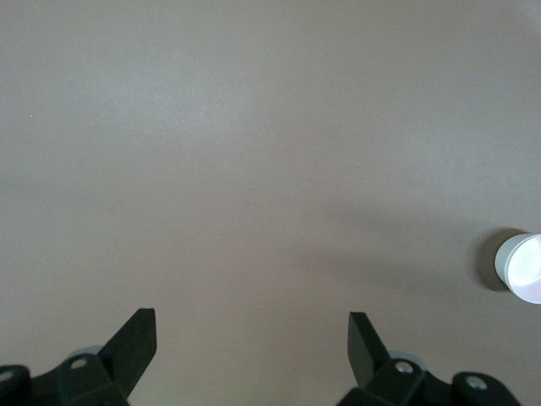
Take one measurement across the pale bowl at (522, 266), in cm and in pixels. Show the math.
Real span ≈ 10.0 cm
Opposite edges: (517, 235), (517, 295)
Apparent span = 295 − 235 = 60 px
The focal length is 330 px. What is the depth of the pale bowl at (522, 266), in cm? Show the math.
Depth = focal length × real span / apparent span = 330 × 10.0 / 60 = 55.0 cm
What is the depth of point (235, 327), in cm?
61.7
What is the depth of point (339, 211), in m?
0.578
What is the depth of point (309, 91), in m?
0.548
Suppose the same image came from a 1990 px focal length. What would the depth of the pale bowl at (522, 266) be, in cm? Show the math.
Depth = focal length × real span / apparent span = 1990 × 10.0 / 60 = 331.7 cm
